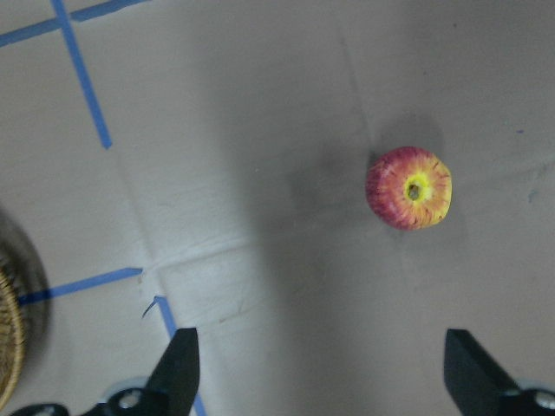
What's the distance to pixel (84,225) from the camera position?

Close to 369mm.

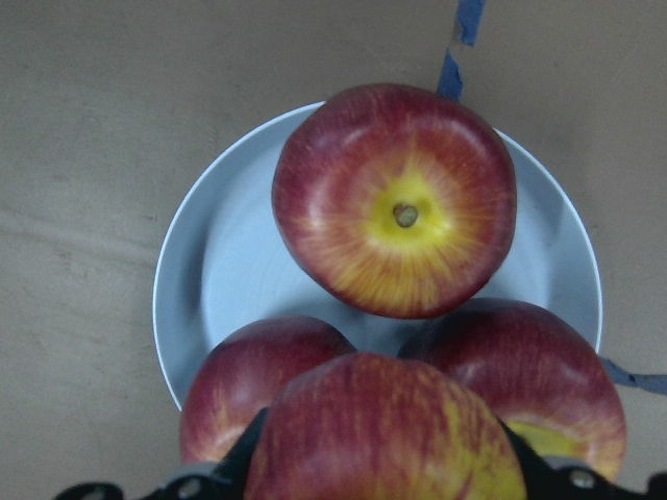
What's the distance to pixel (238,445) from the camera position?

Close to 117mm.

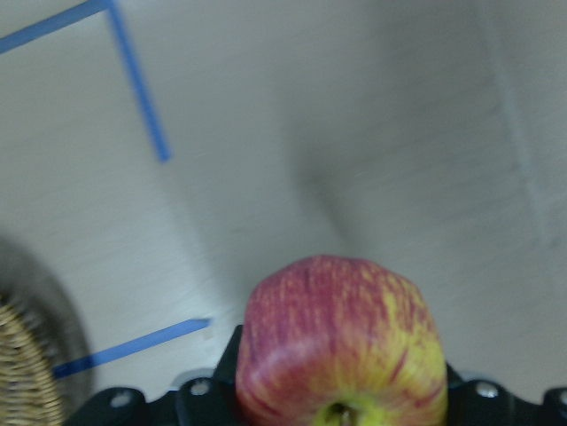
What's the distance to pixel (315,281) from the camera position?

Close to 117mm.

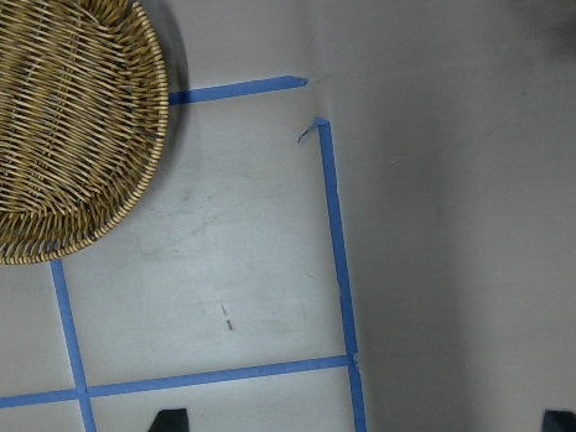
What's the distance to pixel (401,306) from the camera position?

Close to 479mm.

